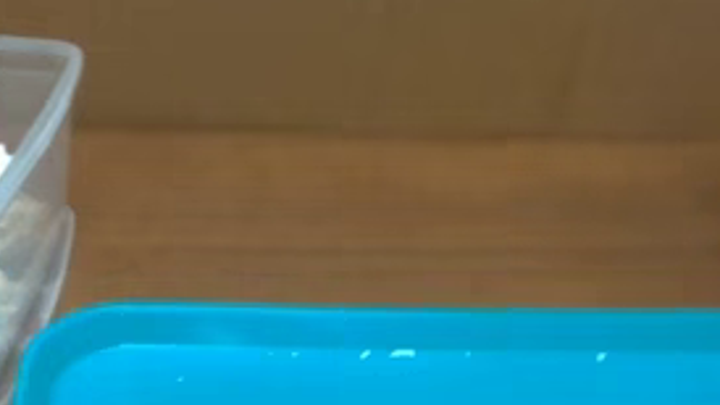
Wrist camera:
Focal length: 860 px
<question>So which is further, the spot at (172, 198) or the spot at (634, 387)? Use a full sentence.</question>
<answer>Given the spot at (172, 198) and the spot at (634, 387), the farther one from the lens is the spot at (172, 198).</answer>
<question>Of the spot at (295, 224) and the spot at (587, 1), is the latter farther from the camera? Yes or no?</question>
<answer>yes</answer>
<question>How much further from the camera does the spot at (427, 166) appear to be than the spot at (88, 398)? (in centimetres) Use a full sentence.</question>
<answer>Relative to the camera, the spot at (427, 166) is deeper than the spot at (88, 398) by 26.8 centimetres.</answer>
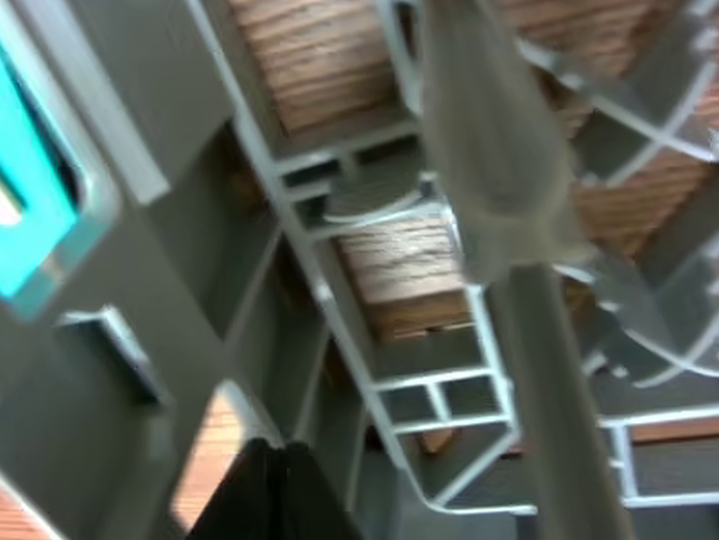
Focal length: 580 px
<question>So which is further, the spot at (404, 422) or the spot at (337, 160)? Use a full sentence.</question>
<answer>Given the spot at (404, 422) and the spot at (337, 160), the farther one from the lens is the spot at (404, 422).</answer>
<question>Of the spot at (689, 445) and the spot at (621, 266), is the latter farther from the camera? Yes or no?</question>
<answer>no</answer>
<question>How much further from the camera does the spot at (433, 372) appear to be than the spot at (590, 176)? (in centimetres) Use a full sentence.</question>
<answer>Relative to the camera, the spot at (433, 372) is deeper than the spot at (590, 176) by 3.6 centimetres.</answer>
